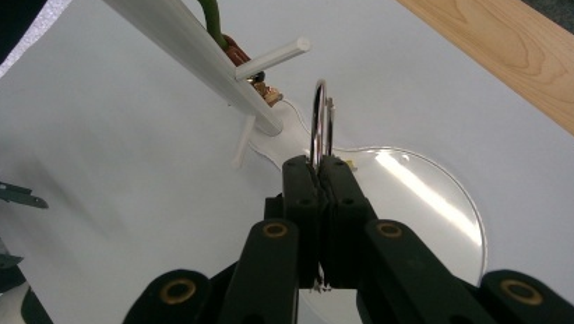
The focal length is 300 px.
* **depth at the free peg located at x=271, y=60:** 14.9 cm.
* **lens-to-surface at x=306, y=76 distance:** 30.7 cm.
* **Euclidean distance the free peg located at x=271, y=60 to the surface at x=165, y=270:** 26.0 cm.
